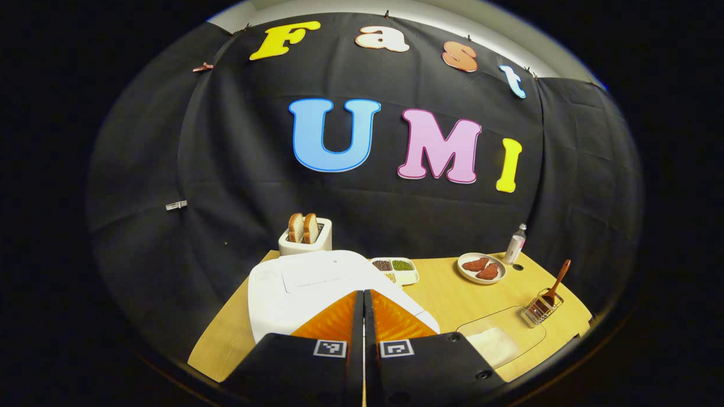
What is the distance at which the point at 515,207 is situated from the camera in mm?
648

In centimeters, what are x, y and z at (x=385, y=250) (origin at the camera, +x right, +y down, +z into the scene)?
(9.6, 21.6, 72.7)

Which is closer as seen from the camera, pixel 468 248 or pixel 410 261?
pixel 410 261

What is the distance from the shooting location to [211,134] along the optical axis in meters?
0.51

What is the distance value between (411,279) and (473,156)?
575 mm

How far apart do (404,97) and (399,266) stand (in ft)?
2.24

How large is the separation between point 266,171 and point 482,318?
0.86 m

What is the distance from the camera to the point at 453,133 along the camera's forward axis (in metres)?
0.62

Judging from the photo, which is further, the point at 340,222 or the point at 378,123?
the point at 340,222

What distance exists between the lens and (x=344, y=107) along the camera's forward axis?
574mm

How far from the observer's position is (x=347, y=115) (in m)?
0.58

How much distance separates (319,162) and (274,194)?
0.21 meters

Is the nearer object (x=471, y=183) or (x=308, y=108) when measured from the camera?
(x=308, y=108)

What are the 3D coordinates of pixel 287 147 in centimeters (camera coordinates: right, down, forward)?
(-26.3, -22.4, 59.8)

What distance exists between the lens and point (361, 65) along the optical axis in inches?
20.66

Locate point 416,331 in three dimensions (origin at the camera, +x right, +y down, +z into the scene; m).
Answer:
(0.029, 0.077, 0.074)

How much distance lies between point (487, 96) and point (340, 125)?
701 millimetres

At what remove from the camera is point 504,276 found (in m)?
0.49

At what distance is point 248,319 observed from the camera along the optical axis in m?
0.30

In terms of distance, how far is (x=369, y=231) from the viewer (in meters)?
0.70

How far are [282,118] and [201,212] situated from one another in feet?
1.76
